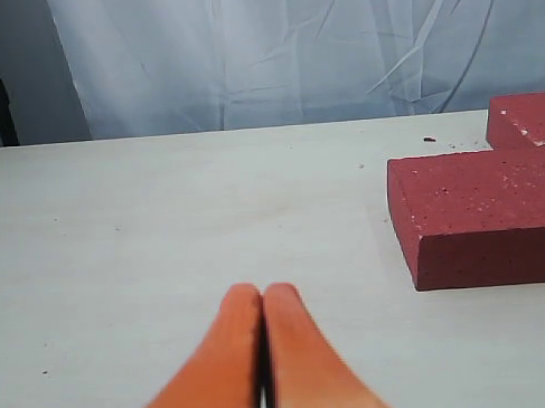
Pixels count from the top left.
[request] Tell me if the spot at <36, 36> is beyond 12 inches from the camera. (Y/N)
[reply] Y
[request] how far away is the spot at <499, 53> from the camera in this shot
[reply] Somewhere near 28 inches.
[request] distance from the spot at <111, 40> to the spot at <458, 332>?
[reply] Looks like 22 inches.
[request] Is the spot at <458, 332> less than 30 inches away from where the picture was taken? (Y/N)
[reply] Y
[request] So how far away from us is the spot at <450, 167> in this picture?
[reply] 18 inches or so.
